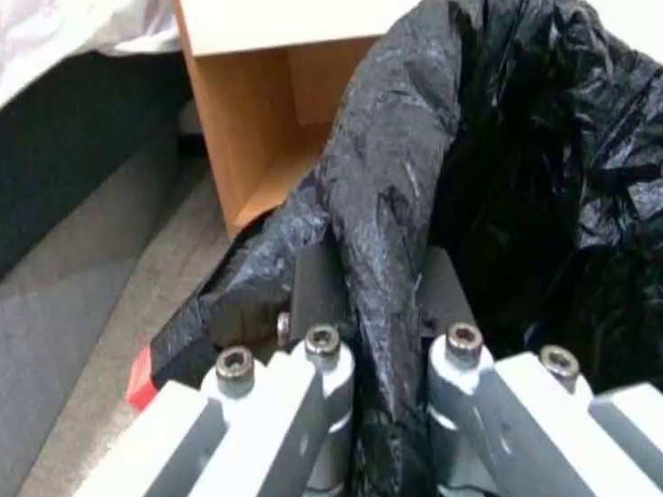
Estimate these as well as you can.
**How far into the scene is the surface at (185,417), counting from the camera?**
7.9 cm

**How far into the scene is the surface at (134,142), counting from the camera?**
65.8 cm

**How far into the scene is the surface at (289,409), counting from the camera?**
7.9 cm

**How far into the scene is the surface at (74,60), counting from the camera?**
51.8 cm

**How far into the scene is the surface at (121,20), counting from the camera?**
54.6 cm

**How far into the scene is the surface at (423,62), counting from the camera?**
13.6 cm

